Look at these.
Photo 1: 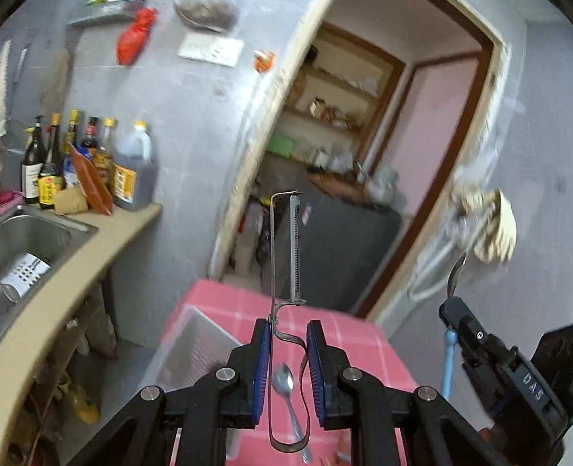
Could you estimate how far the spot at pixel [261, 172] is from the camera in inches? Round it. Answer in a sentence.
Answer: The spot at pixel [261, 172] lies at roughly 80 in from the camera.
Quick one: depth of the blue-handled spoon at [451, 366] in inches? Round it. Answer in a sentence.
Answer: From where the picture was taken, the blue-handled spoon at [451, 366] is about 5 in away.
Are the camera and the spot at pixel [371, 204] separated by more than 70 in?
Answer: nope
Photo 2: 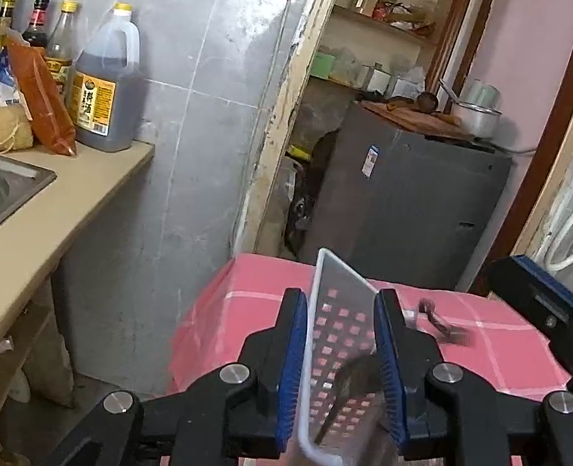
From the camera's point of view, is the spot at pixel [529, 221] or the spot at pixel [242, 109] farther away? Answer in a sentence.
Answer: Measured from the camera, the farther of the spot at pixel [242, 109] and the spot at pixel [529, 221] is the spot at pixel [529, 221].
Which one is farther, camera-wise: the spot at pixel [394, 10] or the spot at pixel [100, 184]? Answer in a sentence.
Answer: Of the spot at pixel [394, 10] and the spot at pixel [100, 184], the more distant from the viewpoint is the spot at pixel [394, 10].
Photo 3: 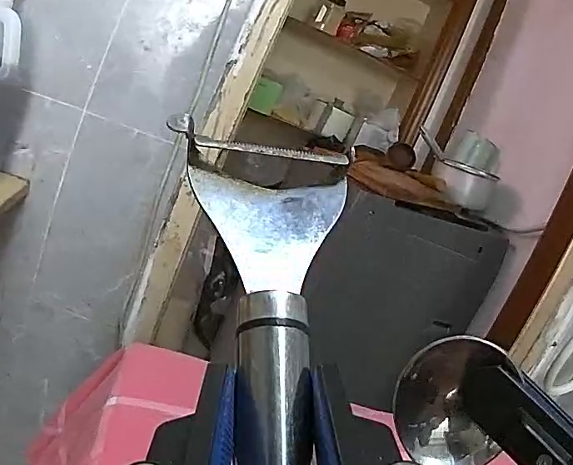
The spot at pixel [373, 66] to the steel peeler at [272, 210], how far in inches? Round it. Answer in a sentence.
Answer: The distance from the spot at pixel [373, 66] to the steel peeler at [272, 210] is 81 in.
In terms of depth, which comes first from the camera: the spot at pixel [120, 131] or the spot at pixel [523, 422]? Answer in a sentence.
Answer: Of the spot at pixel [120, 131] and the spot at pixel [523, 422], the lower depth value goes to the spot at pixel [523, 422].
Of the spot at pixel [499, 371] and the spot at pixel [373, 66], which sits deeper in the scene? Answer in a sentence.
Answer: Of the spot at pixel [499, 371] and the spot at pixel [373, 66], the more distant from the viewpoint is the spot at pixel [373, 66].
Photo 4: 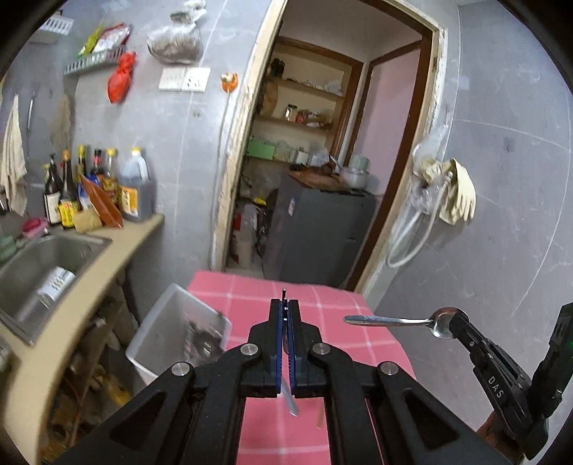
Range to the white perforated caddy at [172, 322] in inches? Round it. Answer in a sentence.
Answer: The camera sees the white perforated caddy at [172, 322] at a depth of 9 in.
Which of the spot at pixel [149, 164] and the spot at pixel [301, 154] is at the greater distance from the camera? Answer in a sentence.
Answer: Between the spot at pixel [149, 164] and the spot at pixel [301, 154], the one lying at greater depth is the spot at pixel [301, 154].
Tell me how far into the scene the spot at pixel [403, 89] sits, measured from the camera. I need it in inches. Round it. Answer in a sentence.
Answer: In this image, the depth of the spot at pixel [403, 89] is roughly 38 in.
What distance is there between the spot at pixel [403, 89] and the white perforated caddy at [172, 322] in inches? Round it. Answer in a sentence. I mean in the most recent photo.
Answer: distance from the spot at pixel [403, 89] to the white perforated caddy at [172, 322] is roughly 64 in
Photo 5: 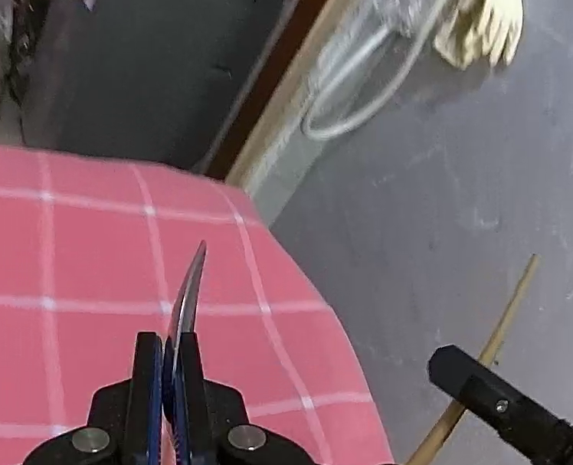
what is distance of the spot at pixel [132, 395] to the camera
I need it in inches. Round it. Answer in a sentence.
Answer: The spot at pixel [132, 395] has a depth from the camera of 4 in.
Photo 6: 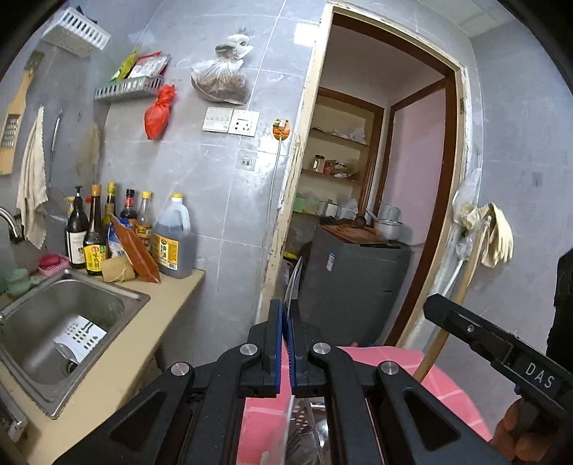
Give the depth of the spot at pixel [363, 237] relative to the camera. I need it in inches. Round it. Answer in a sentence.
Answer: In this image, the depth of the spot at pixel [363, 237] is roughly 48 in.
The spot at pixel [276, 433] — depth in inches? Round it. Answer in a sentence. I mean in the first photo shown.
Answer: The estimated depth of the spot at pixel [276, 433] from the camera is 10 in.
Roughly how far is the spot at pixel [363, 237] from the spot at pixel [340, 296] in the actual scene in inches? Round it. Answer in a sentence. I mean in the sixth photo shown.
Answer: The straight-line distance between the spot at pixel [363, 237] and the spot at pixel [340, 296] is 15 in.
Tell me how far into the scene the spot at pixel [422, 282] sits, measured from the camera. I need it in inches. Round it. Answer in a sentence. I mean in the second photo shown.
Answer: The spot at pixel [422, 282] appears at a camera distance of 54 in.
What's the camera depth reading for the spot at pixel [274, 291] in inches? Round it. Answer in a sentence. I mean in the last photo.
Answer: Looking through the camera, the spot at pixel [274, 291] is about 31 in away.
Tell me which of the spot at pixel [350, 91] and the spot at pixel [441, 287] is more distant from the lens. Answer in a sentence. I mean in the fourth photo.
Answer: For the spot at pixel [350, 91] versus the spot at pixel [441, 287], the deeper object is the spot at pixel [350, 91].
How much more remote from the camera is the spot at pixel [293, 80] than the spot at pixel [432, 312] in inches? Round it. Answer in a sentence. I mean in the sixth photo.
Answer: The difference in camera distance, the spot at pixel [293, 80] minus the spot at pixel [432, 312], is 18 in.
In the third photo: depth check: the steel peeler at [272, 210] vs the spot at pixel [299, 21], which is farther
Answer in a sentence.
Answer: Comparing the spot at pixel [299, 21] and the steel peeler at [272, 210], the more distant object is the spot at pixel [299, 21].
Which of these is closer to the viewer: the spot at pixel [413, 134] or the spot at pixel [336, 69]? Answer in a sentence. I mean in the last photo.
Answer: The nearer to the camera, of the spot at pixel [413, 134] and the spot at pixel [336, 69], is the spot at pixel [413, 134].
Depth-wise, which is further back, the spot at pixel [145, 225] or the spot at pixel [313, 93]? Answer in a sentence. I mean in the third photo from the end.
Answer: Comparing the spot at pixel [313, 93] and the spot at pixel [145, 225], the more distant object is the spot at pixel [313, 93].
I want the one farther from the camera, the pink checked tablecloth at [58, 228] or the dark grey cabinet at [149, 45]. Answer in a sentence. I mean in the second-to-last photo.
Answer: Of the pink checked tablecloth at [58, 228] and the dark grey cabinet at [149, 45], the more distant from the viewpoint is the dark grey cabinet.
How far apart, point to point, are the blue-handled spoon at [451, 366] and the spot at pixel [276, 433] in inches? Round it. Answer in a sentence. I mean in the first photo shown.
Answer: Measured in 3D, the distance from the blue-handled spoon at [451, 366] to the spot at pixel [276, 433] is 10 in.
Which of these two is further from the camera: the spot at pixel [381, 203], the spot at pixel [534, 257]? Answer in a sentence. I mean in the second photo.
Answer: Seen from the camera, of the spot at pixel [381, 203] and the spot at pixel [534, 257] the further one is the spot at pixel [381, 203].
